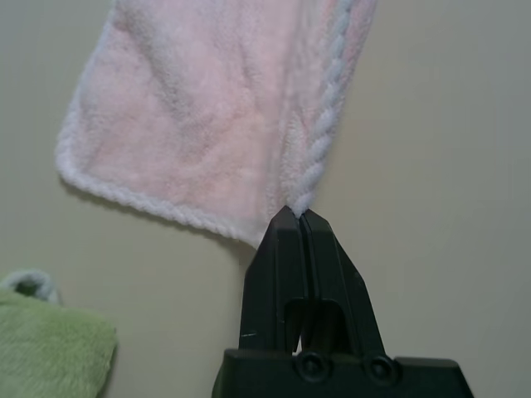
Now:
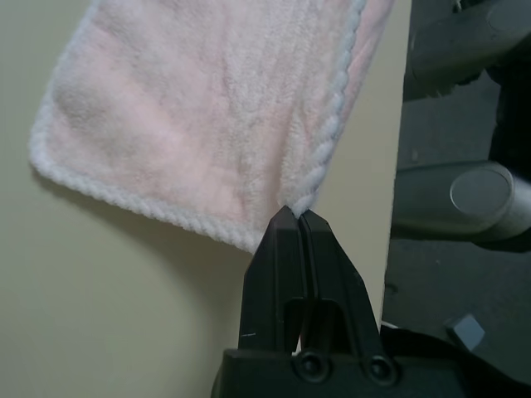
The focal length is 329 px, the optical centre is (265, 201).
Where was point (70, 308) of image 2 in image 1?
[130, 284]
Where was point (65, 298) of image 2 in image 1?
[126, 274]
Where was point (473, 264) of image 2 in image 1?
out of view
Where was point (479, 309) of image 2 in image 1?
out of view
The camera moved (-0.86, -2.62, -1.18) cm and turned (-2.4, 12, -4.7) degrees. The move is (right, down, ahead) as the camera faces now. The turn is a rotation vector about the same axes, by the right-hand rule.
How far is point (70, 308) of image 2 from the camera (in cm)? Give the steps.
In image 1: (130, 284)
Lens distortion: small
Without the rotation = (130, 284) rotated by (2.4, -12, 4.7) degrees = (36, 263)
Disparity in y = 263 - 308 = -45 px
Pixels from centre = 263 - 201 = 62 px
Depth = (focal length * move down - pixels from centre * move ahead) / disparity = (329 * (-2.62) - 62 * (-1.18)) / (-45) = (-861.98 - (-73.16)) / (-45) = -788.82 / (-45) = 17.5 cm
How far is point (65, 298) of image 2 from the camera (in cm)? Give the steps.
In image 1: (126, 274)
Lens distortion: small
Without the rotation = (126, 274) rotated by (2.4, -12, 4.7) degrees = (31, 252)
Disparity in y = 252 - 298 = -46 px
Pixels from centre = 252 - 201 = 51 px
Depth = (focal length * move down - pixels from centre * move ahead) / disparity = (329 * (-2.62) - 51 * (-1.18)) / (-46) = (-861.98 - (-60.18)) / (-46) = -801.8 / (-46) = 17.4 cm
